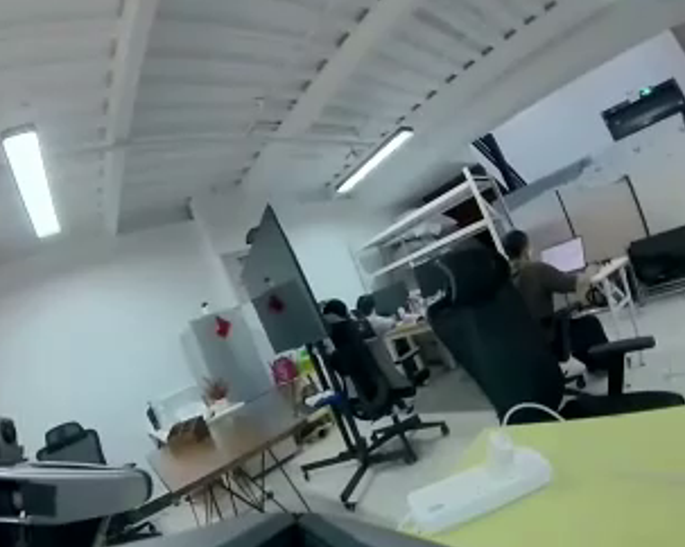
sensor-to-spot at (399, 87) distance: 3.2 metres
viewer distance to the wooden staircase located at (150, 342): not in frame
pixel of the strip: (475, 489)
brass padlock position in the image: not in this picture
